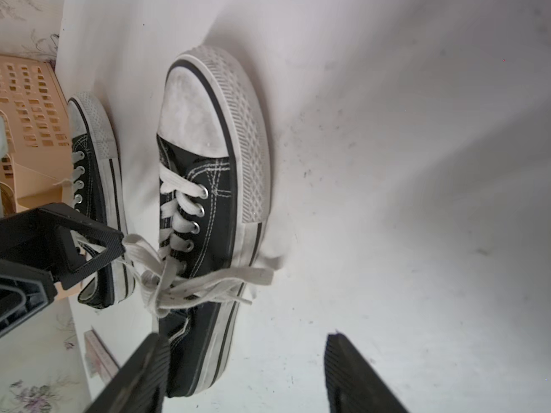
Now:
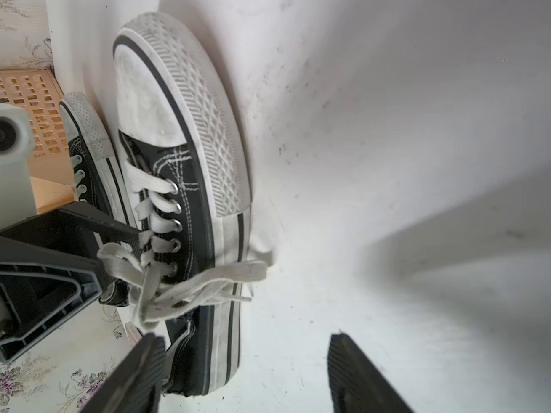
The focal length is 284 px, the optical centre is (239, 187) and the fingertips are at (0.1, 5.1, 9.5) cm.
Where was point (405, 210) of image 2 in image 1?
[403, 229]
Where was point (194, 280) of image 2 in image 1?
[208, 277]
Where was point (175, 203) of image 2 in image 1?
[200, 206]
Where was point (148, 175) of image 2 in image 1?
[182, 179]
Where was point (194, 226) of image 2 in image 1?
[215, 229]
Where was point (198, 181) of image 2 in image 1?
[232, 189]
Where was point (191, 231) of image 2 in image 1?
[210, 234]
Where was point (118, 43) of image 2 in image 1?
[177, 65]
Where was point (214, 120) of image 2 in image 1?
[254, 141]
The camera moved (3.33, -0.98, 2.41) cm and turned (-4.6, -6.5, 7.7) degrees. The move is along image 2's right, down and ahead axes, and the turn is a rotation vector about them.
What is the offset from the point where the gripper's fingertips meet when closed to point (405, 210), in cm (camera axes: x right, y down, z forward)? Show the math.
Match in image 1: (403, 229)
Lens distortion: small
Corrected for the turn = (403, 229) rotated by (4.6, 6.5, -7.7) degrees = (451, 182)
Parallax in x = 451 − 405 = 46 px
Pixels from centre = 451 − 239 = 212 px
Depth = (focal length × move right − pixels from centre × move ahead) ÷ parallax = (284 × 3.33 − 212 × 2.41) ÷ 46 = (945.72 − 510.92) ÷ 46 = 434.8 ÷ 46 = 9.5 cm
Right of the camera = (x − centre x) × depth ÷ focal length = (405 − 239) × 9.5 ÷ 284 = 5.6 cm
Down from the camera = (y − centre y) × depth ÷ focal length = (210 − 187) × 9.5 ÷ 284 = 0.8 cm
Offset = (right, down, depth) − fingertips = (5.6, 0.8, 9.5) − (0.1, 5.1, 9.5) = (5.5, -4.3, 0.0) cm
Is that point where the fingertips would close? no
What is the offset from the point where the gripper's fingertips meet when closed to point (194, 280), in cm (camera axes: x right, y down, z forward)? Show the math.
Match in image 1: (208, 277)
Lens distortion: small
Corrected for the turn = (208, 277) rotated by (4.6, 6.5, -7.7) degrees = (251, 253)
Parallax in x = 251 − 194 = 57 px
Pixels from centre = 251 − 239 = 12 px
Depth = (focal length × move right − pixels from centre × move ahead) ÷ parallax = (284 × 3.33 − 12 × 2.41) ÷ 57 = (945.72 − 28.92) ÷ 57 = 916.8 ÷ 57 = 16.1 cm
Right of the camera ≈ -2.5 cm
Down from the camera ≈ 4.9 cm
Offset = (right, down, depth) − fingertips = (-2.5, 4.9, 16.1) − (0.1, 5.1, 9.5) = (-2.6, -0.2, 6.6) cm
Is that point where the fingertips would close? no
